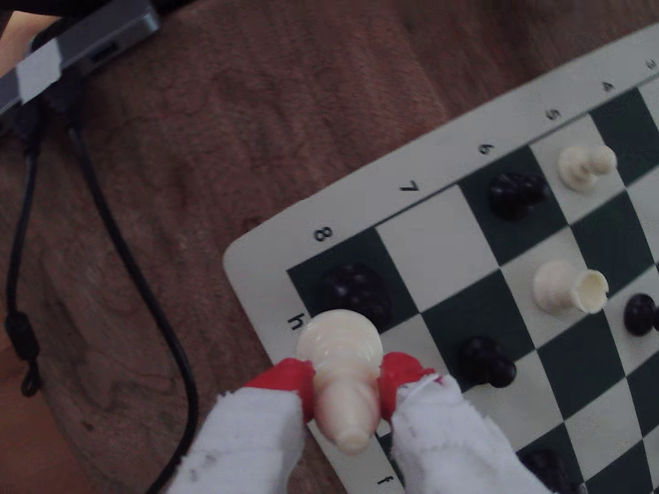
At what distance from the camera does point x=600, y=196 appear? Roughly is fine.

Approx. 216 millimetres

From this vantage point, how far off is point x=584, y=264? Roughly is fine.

Approx. 215 millimetres

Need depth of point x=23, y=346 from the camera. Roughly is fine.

Approx. 182 millimetres

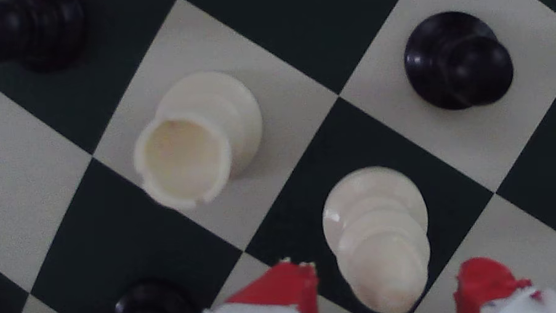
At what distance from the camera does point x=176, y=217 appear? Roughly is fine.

Approx. 153 millimetres

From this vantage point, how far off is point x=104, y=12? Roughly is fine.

Approx. 146 millimetres

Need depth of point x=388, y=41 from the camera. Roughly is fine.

Approx. 144 millimetres

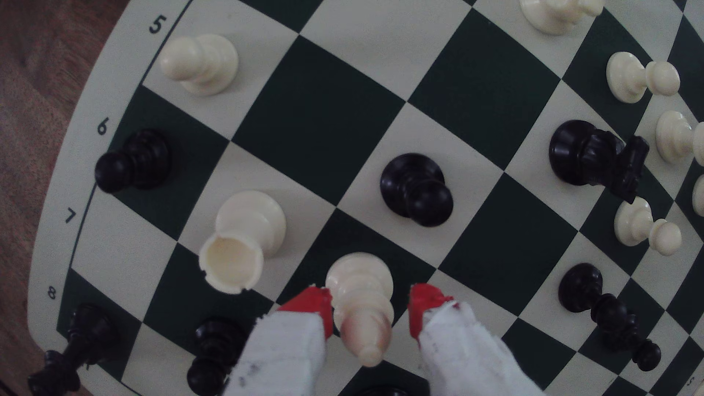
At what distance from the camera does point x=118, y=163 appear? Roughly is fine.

Approx. 98 millimetres

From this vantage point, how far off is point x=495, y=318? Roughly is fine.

Approx. 146 millimetres

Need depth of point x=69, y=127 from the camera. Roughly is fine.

Approx. 119 millimetres

